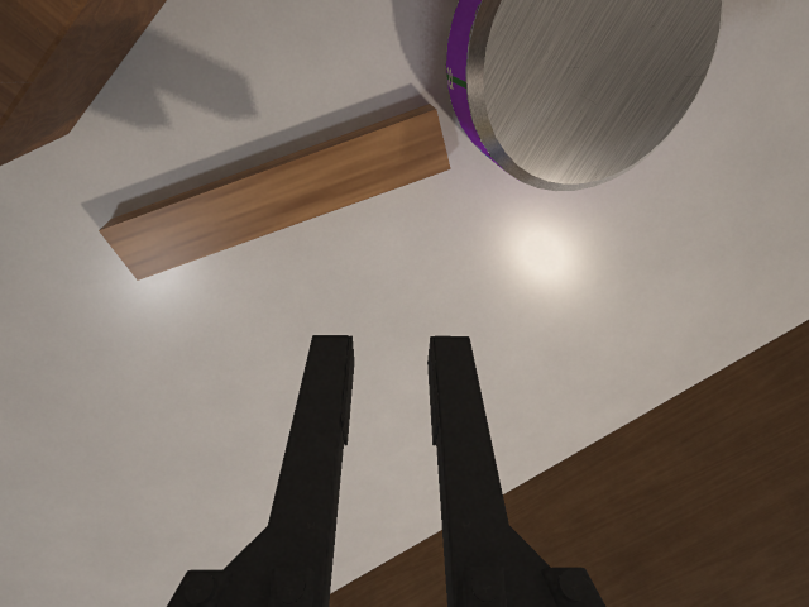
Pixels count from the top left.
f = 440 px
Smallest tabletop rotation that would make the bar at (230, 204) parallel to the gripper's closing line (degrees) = 18
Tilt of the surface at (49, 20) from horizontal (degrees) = 0
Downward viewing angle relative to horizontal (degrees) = 56
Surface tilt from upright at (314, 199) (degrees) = 90
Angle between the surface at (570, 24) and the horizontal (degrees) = 0
